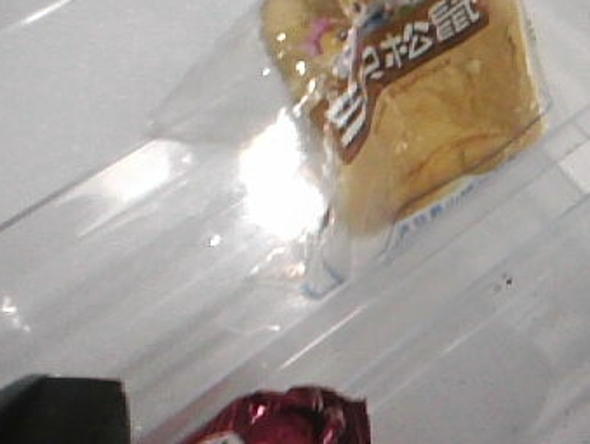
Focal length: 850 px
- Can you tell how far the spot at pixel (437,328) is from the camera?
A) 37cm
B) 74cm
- A) 37cm
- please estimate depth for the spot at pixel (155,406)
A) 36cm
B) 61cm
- A) 36cm
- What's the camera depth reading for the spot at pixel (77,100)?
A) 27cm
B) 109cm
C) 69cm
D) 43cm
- D) 43cm
